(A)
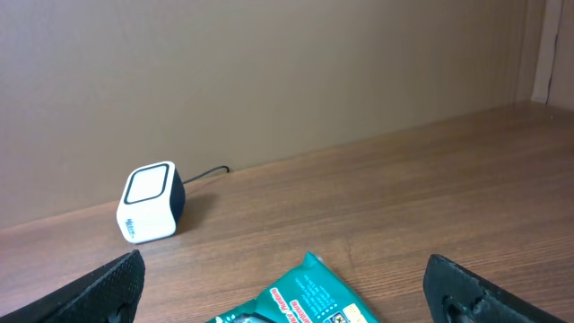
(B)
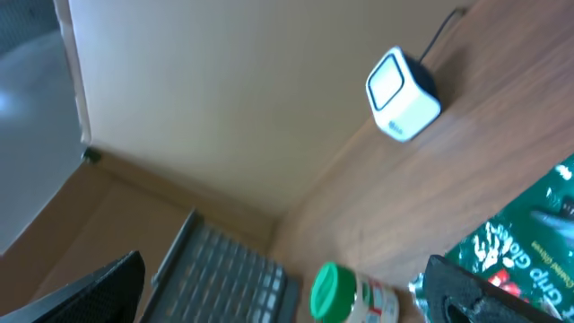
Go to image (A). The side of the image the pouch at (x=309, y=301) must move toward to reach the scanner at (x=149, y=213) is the left.
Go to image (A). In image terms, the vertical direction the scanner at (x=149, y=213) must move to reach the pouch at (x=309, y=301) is down.
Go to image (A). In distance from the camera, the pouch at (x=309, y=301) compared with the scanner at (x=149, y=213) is closer.
